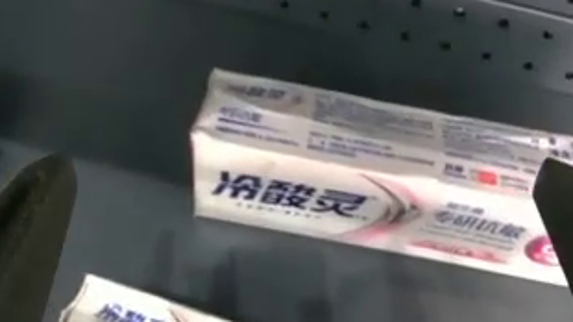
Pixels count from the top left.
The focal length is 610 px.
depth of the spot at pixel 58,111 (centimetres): 30.9
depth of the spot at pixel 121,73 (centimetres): 32.5
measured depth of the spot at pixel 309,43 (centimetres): 34.5
